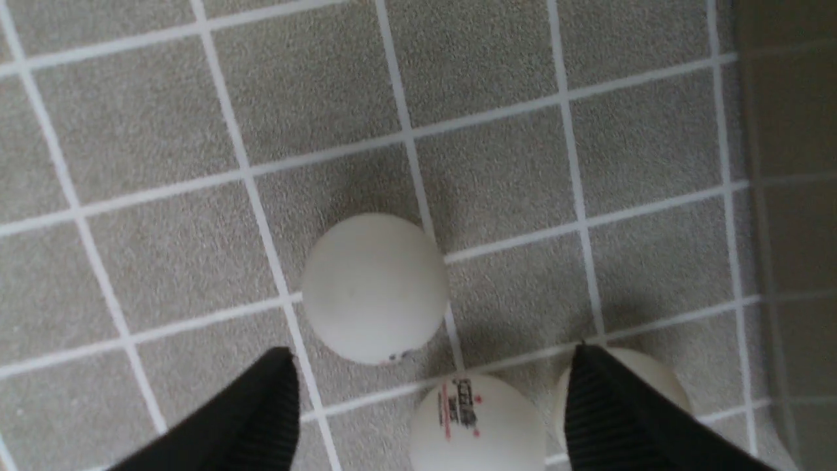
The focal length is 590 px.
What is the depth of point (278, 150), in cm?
16.8
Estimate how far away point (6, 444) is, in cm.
17.9
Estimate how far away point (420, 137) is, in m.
0.171
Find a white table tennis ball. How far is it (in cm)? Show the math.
Pixel: (376, 292)
Edge pixels: (311, 325), (437, 250)
Size in pixels = √((437 − 311)² + (325 − 250)²) = 147 px
Physical size ≈ 3.8 cm
Depth = focal length × physical size ÷ size in pixels = 590 × 3.8 ÷ 147 = 15.3 cm
